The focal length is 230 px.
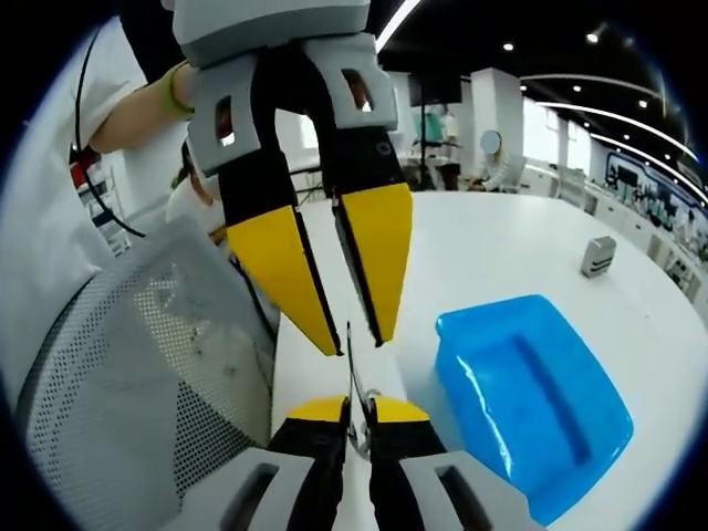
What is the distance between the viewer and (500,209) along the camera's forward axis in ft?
1.793

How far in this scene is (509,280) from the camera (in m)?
0.281

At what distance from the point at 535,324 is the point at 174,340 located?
31.4 centimetres

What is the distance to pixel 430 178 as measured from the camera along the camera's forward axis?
6.836 ft

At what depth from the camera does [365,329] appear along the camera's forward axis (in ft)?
0.768

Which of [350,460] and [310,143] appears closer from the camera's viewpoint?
[350,460]

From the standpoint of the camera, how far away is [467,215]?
19.70 inches

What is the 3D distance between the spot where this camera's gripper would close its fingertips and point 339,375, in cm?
7.0

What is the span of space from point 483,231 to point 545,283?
187 millimetres

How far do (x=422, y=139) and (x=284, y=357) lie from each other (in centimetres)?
188.0

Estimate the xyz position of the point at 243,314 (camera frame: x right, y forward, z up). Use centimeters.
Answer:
(-11.4, 21.5, -3.1)

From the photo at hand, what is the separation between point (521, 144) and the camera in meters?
2.686

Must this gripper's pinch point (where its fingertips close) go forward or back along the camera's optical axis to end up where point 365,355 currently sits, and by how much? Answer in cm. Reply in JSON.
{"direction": "forward", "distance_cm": 8.1}

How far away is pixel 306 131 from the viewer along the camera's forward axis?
327.2 cm

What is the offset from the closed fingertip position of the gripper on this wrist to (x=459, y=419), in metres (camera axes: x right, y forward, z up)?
(0.071, 0.013, -0.038)

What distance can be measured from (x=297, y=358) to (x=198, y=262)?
0.132 metres

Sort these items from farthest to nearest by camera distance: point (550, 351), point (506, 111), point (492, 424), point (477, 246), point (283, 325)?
point (506, 111) → point (477, 246) → point (283, 325) → point (550, 351) → point (492, 424)

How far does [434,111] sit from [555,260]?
175.3 centimetres

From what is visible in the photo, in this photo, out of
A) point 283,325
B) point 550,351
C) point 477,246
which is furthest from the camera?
point 477,246

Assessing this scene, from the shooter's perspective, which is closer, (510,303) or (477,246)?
(510,303)

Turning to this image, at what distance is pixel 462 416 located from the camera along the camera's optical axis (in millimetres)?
133

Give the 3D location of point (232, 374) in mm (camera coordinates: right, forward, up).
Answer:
(-106, 169, -78)

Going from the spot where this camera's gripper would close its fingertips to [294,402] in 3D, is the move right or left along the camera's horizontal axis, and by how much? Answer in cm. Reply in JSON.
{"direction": "left", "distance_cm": 5.5}

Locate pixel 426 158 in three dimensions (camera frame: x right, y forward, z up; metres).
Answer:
(0.623, 1.821, 1.127)

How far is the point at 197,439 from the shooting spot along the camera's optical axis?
11.3cm

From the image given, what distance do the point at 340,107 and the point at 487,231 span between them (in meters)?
0.458

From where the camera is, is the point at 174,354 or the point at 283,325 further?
the point at 283,325
